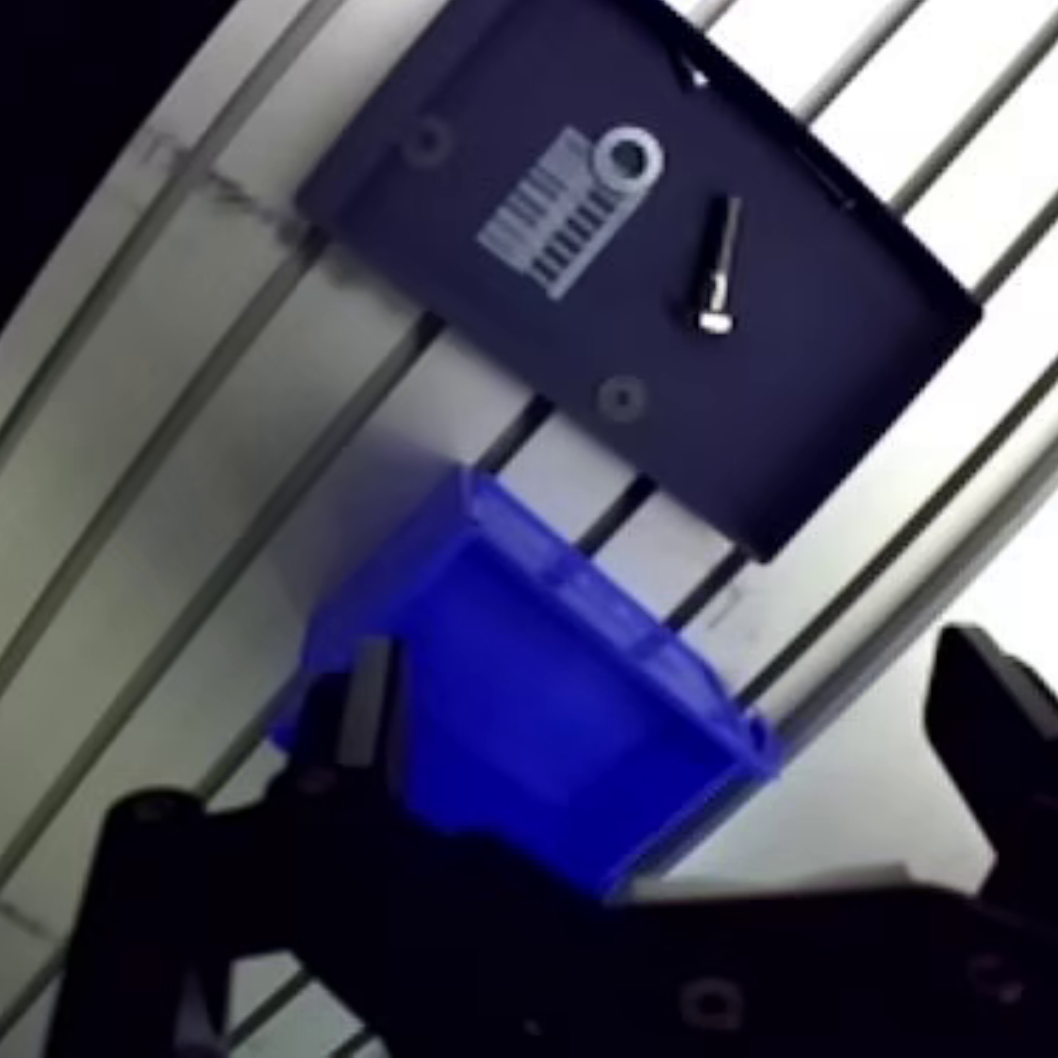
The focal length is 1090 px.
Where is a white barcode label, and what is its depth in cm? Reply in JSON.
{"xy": [578, 190], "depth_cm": 35.3}
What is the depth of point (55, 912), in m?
0.474
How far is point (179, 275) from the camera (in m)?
0.363
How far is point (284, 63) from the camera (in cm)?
34.2
